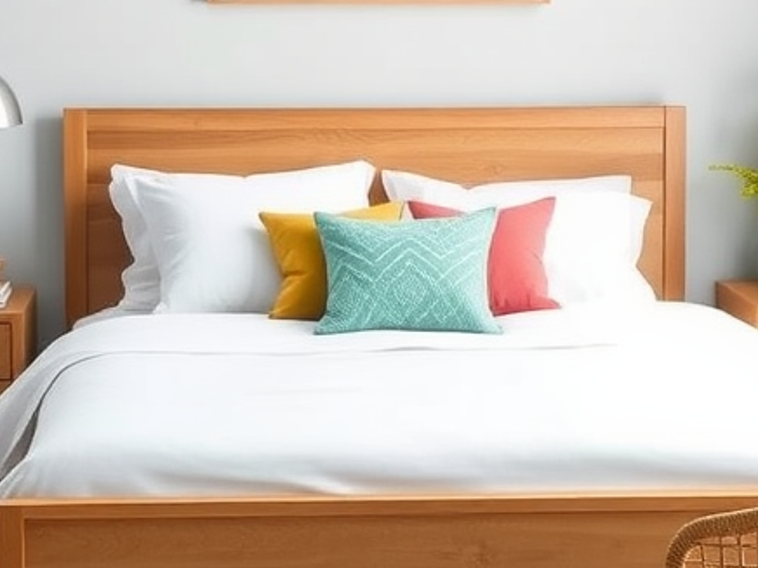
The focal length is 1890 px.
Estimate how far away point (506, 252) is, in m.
4.184
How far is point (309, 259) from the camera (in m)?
4.152
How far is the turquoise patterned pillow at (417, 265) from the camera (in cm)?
395.9
